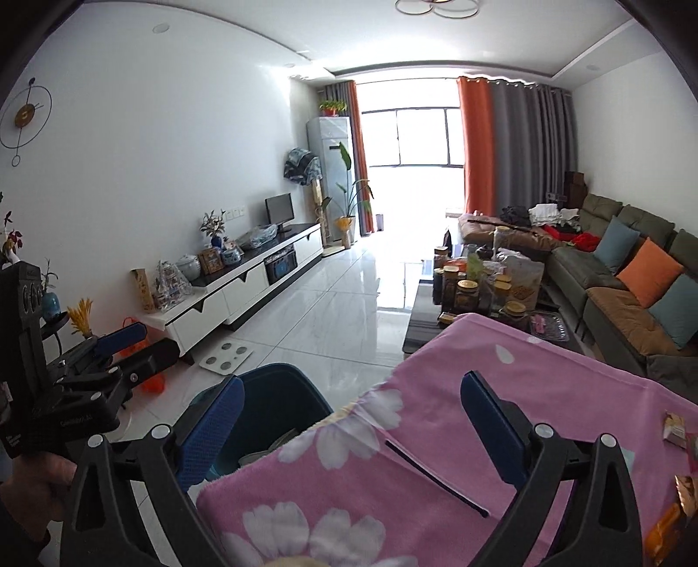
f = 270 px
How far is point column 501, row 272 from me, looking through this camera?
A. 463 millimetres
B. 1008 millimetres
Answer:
B
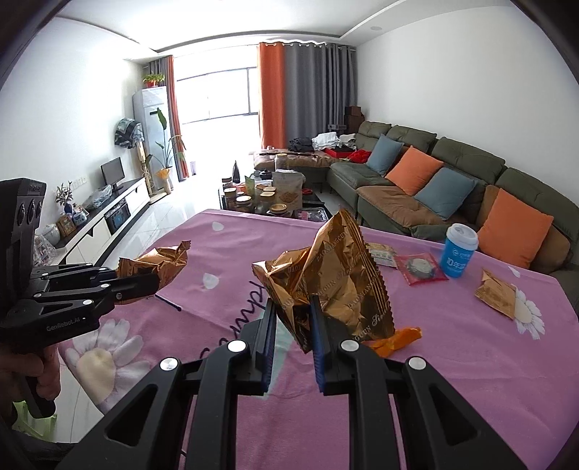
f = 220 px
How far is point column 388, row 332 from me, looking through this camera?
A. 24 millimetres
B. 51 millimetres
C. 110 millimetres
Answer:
C
